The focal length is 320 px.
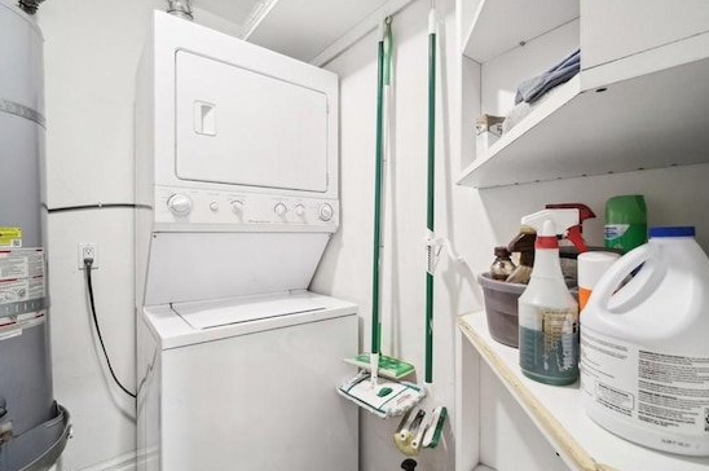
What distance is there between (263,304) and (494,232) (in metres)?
1.17

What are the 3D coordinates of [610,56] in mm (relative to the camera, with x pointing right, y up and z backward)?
(310, 217, -377)

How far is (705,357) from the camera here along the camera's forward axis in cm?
37

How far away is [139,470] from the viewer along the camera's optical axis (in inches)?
70.3

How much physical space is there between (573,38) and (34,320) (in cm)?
216

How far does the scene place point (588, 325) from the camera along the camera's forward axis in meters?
0.47

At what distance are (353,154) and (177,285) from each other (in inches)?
44.2

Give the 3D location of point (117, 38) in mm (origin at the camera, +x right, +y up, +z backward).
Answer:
(-1348, 1127, -1868)

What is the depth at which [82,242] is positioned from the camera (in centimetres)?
181

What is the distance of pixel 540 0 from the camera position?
2.89 feet

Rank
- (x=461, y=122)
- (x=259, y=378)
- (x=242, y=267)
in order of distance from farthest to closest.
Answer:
(x=242, y=267)
(x=259, y=378)
(x=461, y=122)

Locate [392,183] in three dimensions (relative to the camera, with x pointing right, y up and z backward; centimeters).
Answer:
(19, 26, -160)

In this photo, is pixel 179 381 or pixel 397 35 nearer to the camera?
pixel 179 381

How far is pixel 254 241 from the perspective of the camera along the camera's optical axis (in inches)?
65.8

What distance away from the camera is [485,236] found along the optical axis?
1.22 metres

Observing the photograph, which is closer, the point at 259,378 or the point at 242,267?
the point at 259,378

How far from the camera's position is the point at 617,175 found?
87 centimetres

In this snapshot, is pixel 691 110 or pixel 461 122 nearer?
pixel 691 110

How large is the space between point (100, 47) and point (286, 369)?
2012 mm

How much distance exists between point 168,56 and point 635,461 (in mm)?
1792

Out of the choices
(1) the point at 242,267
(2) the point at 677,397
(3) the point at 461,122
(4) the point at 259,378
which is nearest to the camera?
(2) the point at 677,397

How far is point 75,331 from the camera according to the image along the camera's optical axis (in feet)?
5.94

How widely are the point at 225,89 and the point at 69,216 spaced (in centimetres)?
112
